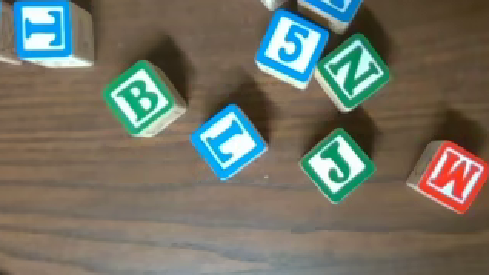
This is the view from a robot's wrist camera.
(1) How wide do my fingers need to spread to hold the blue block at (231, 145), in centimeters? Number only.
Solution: 3.1
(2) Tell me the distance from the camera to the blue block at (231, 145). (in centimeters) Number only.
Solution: 26.7
